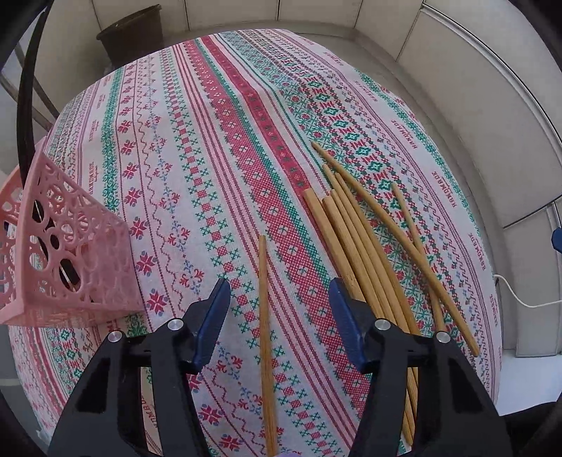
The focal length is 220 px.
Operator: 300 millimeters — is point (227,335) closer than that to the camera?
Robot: yep
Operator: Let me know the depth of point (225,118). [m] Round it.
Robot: 0.17 meters.
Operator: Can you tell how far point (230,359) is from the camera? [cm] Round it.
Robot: Around 11 centimeters.
